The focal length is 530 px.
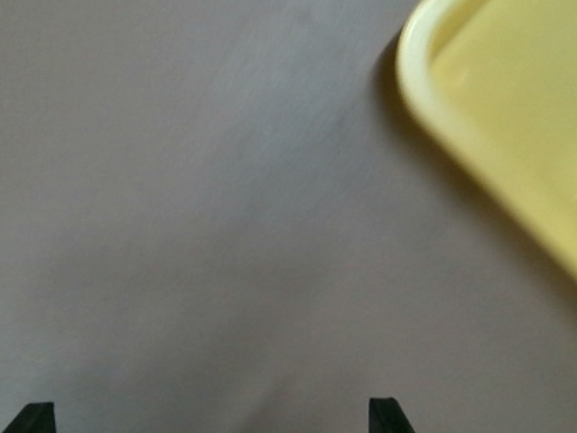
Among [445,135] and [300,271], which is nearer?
[445,135]

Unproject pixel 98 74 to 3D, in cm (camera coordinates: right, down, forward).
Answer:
(-9.2, -6.8, 25.0)

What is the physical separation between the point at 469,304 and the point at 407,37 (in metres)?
0.13

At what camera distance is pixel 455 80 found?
0.876ft

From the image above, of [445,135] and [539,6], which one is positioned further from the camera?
[539,6]

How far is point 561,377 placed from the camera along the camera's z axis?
277 mm

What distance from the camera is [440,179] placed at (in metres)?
0.27

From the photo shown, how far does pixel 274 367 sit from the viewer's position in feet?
0.86

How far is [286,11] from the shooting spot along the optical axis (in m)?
0.26

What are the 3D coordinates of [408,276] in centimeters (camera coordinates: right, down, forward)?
(5.9, 3.0, 26.8)

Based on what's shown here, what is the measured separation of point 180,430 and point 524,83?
0.795 feet

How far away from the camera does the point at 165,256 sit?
256 mm

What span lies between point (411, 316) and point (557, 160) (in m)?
0.11

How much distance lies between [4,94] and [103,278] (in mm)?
101

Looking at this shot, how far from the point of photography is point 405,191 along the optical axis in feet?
0.87

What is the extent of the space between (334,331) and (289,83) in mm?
124

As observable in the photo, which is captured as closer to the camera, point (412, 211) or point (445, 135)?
point (445, 135)

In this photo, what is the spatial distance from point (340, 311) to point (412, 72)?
117mm

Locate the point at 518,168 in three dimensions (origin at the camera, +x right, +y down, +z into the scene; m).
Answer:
(0.114, -0.024, 0.272)

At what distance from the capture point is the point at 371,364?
0.880 feet

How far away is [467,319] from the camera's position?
0.27m
